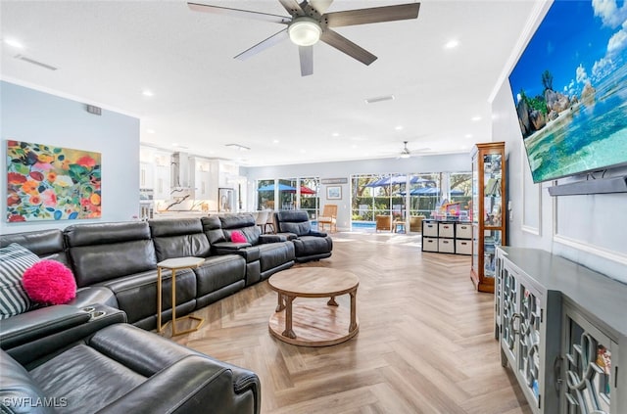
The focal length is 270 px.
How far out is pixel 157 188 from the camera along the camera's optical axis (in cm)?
788

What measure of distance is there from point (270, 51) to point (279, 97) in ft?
4.52

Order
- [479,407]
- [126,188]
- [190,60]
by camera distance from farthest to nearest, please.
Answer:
[126,188]
[190,60]
[479,407]

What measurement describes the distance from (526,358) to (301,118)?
16.3 ft

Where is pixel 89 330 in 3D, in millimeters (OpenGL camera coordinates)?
(-1217, -671, -1470)

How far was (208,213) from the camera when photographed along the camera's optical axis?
8.38 m

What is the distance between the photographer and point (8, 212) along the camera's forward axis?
364cm

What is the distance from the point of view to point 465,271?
4582 millimetres

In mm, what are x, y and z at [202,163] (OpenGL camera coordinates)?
(-3954, 1533, -9609)

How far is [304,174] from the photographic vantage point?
11.5 metres

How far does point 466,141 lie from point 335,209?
5016mm

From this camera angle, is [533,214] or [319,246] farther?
[319,246]

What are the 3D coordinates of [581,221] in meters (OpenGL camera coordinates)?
(1.71, -0.09, -1.72)

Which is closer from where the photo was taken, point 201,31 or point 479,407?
point 479,407

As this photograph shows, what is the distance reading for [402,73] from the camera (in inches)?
136

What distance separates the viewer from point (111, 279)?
8.67ft

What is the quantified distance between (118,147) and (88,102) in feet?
2.58

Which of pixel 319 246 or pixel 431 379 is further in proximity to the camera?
pixel 319 246

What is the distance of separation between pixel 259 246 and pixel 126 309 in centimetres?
210

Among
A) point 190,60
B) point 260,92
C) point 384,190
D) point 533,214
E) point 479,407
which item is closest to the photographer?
point 479,407

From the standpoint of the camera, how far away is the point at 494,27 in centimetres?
252

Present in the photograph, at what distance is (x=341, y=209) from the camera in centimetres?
1066

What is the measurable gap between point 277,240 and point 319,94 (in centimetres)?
252
